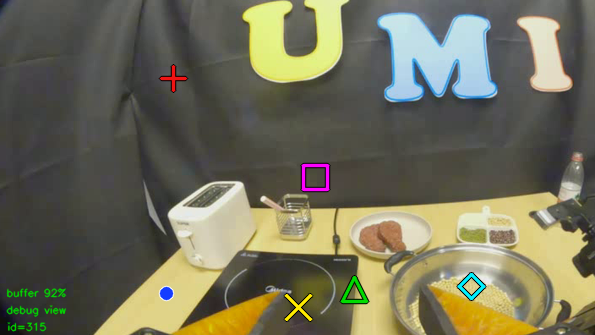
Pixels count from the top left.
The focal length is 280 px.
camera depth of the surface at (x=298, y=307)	0.41m
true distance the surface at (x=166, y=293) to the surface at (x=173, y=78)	0.80m
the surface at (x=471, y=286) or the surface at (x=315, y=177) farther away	the surface at (x=315, y=177)
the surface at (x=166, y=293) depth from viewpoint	0.52m
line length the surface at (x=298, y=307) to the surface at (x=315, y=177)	0.54m
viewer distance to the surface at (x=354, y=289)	0.43m
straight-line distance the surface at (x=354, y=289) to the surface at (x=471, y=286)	0.23m
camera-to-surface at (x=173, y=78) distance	0.89m
